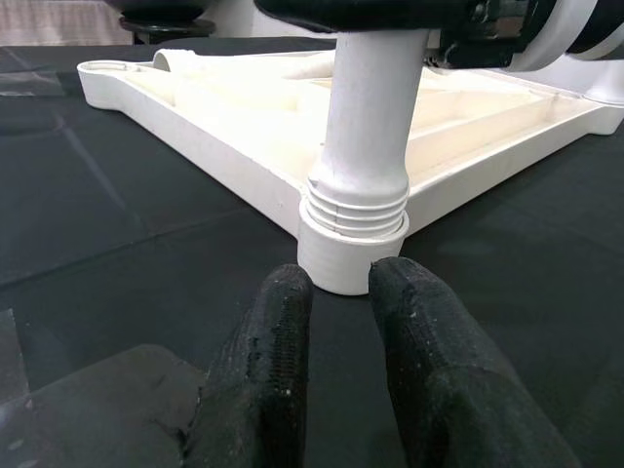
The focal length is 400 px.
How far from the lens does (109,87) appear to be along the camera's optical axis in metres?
0.396

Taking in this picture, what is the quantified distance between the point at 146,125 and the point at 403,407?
37.4 cm

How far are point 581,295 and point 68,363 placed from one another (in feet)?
0.918

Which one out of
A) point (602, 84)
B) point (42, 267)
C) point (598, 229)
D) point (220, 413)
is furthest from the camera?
point (602, 84)

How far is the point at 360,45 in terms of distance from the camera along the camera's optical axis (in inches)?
6.09

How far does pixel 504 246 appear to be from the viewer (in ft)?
0.910

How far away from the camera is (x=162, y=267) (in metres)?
0.235

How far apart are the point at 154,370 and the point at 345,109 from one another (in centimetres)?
13.9

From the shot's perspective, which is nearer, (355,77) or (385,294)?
(385,294)

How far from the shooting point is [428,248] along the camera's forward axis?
0.857 feet

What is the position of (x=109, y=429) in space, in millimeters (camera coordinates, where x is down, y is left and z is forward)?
(71, 74, 151)

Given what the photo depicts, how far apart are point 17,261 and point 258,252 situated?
0.444 feet

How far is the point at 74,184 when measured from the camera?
300 mm

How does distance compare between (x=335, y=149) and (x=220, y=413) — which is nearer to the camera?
(x=220, y=413)

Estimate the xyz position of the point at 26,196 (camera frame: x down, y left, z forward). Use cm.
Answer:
(-2.9, 19.7, 28.3)

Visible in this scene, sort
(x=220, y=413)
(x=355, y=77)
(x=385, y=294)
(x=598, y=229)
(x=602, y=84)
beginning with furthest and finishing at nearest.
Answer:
1. (x=602, y=84)
2. (x=598, y=229)
3. (x=355, y=77)
4. (x=385, y=294)
5. (x=220, y=413)

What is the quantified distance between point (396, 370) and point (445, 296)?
1.6 cm

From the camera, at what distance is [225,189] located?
30.4cm

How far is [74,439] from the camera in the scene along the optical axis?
0.147 m

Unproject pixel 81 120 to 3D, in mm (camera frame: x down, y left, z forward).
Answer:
(-114, 222, 395)

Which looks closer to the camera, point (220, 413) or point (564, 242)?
point (220, 413)

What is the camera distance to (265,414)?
58mm
